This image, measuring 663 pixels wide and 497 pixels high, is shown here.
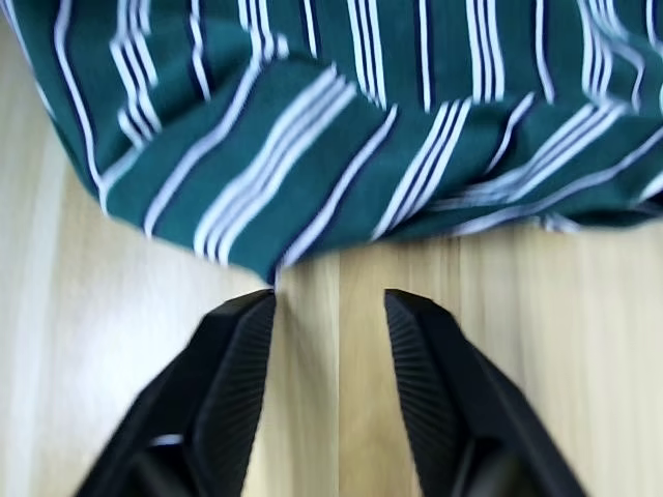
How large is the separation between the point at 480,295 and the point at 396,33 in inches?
4.13

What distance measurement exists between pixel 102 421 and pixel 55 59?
0.121 m

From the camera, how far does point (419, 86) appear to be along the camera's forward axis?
121 mm

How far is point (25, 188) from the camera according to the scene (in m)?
0.109

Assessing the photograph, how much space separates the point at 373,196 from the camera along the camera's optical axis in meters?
0.110

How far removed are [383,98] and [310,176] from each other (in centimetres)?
4.4

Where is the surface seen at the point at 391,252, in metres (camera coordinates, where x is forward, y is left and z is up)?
(0.117, -0.022, 0.006)

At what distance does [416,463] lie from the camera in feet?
0.239

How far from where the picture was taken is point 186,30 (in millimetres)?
111

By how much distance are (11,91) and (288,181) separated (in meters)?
0.108

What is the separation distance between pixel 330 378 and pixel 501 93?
12.6 centimetres

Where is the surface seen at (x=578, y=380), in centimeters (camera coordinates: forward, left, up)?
(12.1, -9.5, -4.3)

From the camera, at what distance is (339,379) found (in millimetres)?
111

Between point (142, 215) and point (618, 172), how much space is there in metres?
0.169

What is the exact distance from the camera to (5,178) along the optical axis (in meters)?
0.109

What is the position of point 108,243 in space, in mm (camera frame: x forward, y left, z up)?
(109, 77, 9)

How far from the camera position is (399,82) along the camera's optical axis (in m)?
0.120

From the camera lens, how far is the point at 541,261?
122 millimetres
